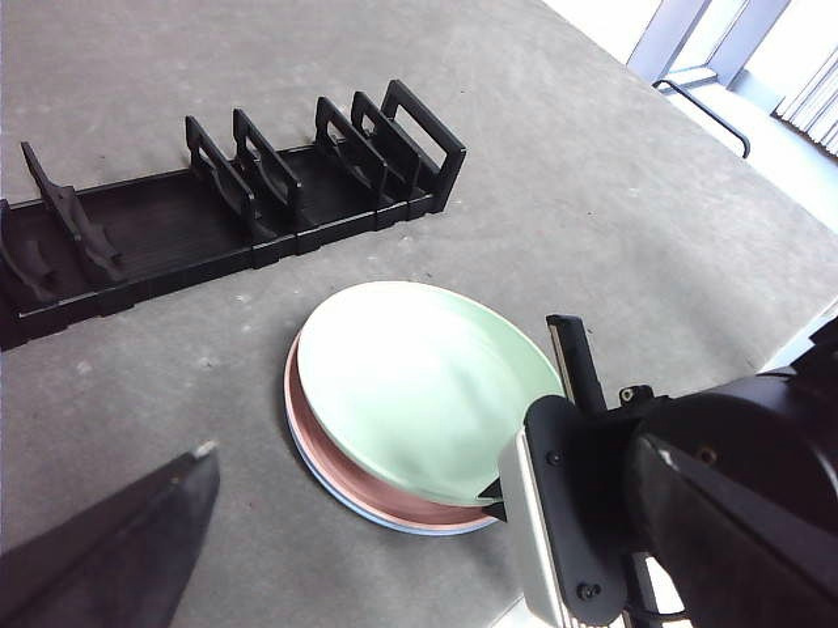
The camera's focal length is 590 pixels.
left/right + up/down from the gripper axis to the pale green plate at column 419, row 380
8 millimetres left and 135 millimetres down
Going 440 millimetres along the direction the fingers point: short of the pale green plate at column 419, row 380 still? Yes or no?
No
